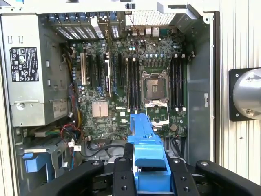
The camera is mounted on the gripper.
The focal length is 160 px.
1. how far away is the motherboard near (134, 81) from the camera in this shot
18.2in.
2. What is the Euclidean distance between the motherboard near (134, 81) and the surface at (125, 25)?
5.8in.
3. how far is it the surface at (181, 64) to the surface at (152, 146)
15.6in.
